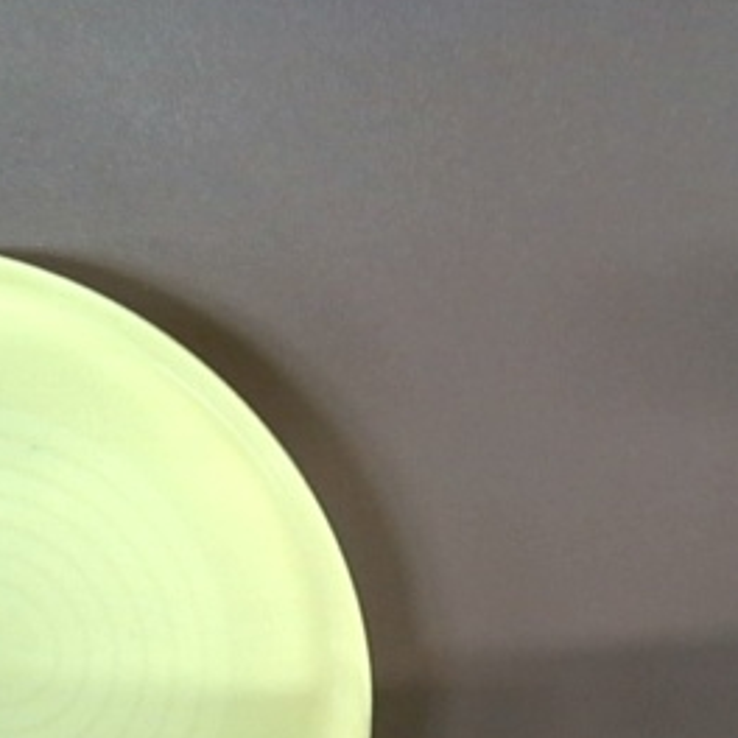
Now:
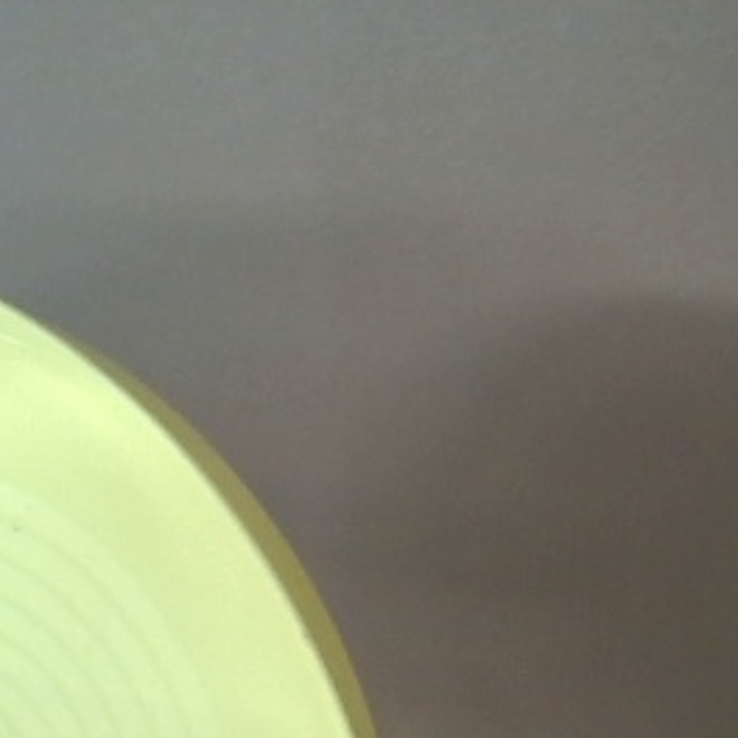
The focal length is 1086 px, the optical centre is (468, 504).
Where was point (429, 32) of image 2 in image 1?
out of view
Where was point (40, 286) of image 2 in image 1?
out of view
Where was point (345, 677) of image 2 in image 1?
moved
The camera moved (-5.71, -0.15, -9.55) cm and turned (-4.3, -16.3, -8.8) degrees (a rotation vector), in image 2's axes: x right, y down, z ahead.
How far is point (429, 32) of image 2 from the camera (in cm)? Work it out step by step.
Same point in image 1: out of view, so can't triangulate
Depth by eye: about 32.8 cm
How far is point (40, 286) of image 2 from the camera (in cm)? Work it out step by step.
Same point in image 1: out of view, so can't triangulate
Depth by eye: about 41.4 cm
